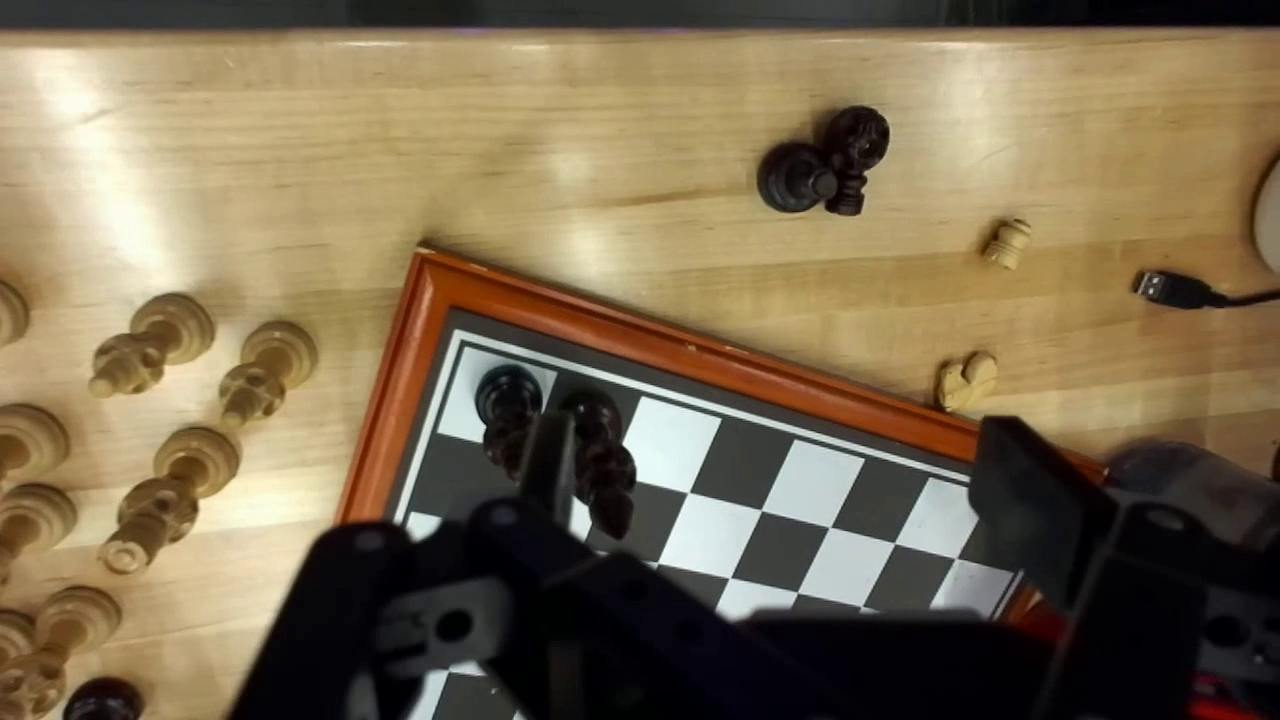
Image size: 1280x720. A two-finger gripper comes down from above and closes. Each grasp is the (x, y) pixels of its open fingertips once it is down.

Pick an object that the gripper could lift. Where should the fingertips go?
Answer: [[976, 225], [1025, 255]]

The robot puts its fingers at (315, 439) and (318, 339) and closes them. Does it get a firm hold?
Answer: No

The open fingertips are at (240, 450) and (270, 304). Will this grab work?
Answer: Yes

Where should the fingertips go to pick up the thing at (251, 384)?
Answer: [[254, 427], [270, 332]]

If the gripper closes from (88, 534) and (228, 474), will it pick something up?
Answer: Yes

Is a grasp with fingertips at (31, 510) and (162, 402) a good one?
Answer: No

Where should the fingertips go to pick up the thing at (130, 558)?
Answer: [[95, 478], [220, 541]]

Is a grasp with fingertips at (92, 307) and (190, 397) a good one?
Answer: Yes

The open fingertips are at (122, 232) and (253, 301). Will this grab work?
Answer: No

